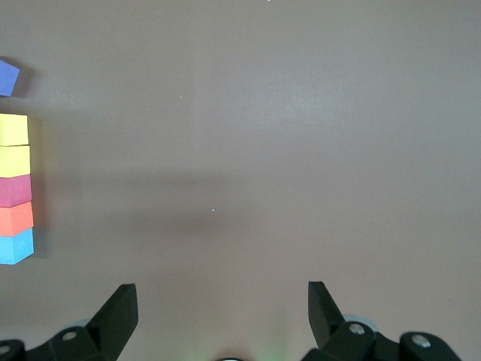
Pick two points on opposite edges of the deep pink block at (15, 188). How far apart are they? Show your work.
Physical size ~ 5.8 cm
Edge pixels: (15, 177), (15, 205)
Apparent size = 205 - 177 = 28 px
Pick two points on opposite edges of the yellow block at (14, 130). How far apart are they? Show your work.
Physical size ~ 6.1 cm
Edge pixels: (14, 114), (14, 145)
Apparent size = 145 - 114 = 31 px
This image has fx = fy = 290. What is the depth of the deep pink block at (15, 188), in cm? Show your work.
Depth = focal length * physical size / apparent size = 290 * 5.8 / 28 = 60.1 cm
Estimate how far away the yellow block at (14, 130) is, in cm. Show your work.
Depth = focal length * physical size / apparent size = 290 * 6.1 / 31 = 57.1 cm
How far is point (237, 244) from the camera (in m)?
0.650
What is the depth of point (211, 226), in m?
0.644
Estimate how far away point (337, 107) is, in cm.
59.9
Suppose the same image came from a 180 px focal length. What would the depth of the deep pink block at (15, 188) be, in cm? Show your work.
Depth = focal length * physical size / apparent size = 180 * 5.8 / 28 = 37.3 cm
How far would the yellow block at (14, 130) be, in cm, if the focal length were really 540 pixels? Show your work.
Depth = focal length * physical size / apparent size = 540 * 6.1 / 31 = 106.3 cm
